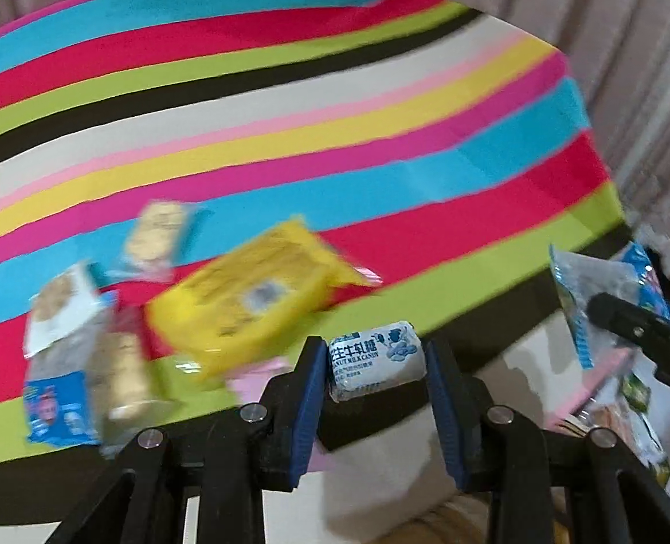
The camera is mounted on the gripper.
**Give the depth of the striped table near (265, 101) relative to the camera. Round it. It may not be in the frame, in which case answer 'NOT_FOUND'.**
38cm.

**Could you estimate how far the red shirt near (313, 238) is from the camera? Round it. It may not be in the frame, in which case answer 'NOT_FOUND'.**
NOT_FOUND

**what is distance of the yellow packet near (254, 295) to the camera
Round it. It may not be in the frame, in which case answer 'NOT_FOUND'.**
19cm.

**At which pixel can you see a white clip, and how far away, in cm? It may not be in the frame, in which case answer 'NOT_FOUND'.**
NOT_FOUND

